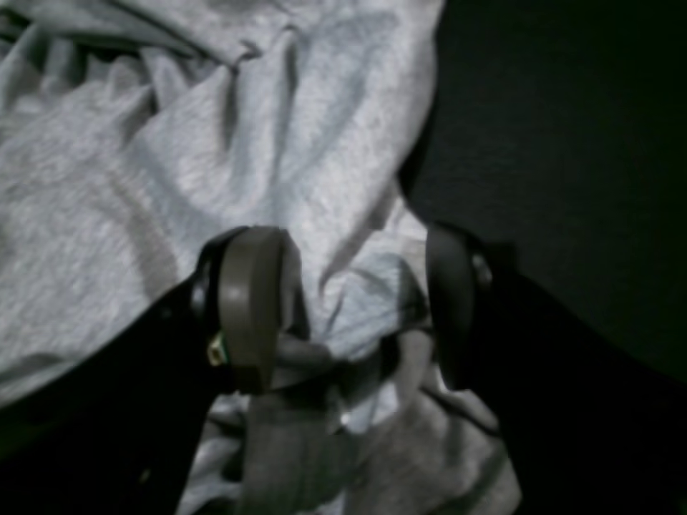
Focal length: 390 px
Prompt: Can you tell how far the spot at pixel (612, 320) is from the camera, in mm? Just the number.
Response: 131

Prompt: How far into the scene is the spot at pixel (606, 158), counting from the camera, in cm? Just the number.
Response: 14.7

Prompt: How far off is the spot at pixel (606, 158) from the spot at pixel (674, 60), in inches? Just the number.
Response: 2.1

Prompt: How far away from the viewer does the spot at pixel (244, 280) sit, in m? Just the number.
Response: 0.081

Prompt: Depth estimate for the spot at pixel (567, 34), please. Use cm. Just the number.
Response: 16.5

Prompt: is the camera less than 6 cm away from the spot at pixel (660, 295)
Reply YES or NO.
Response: NO.

